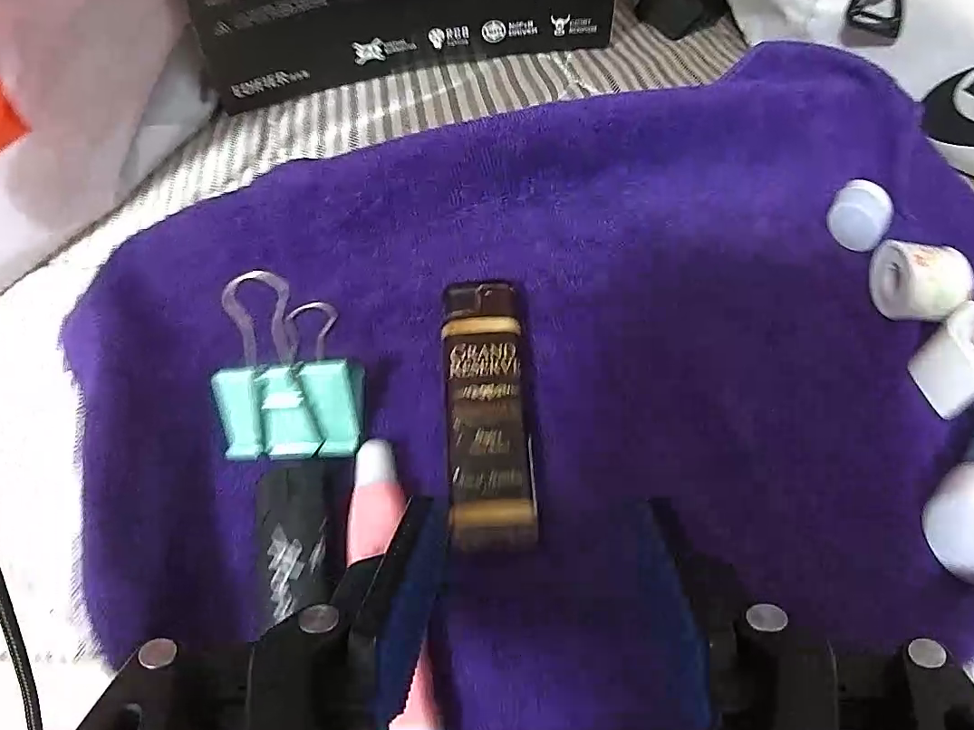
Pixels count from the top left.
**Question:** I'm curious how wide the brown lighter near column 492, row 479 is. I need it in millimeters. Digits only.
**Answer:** 21

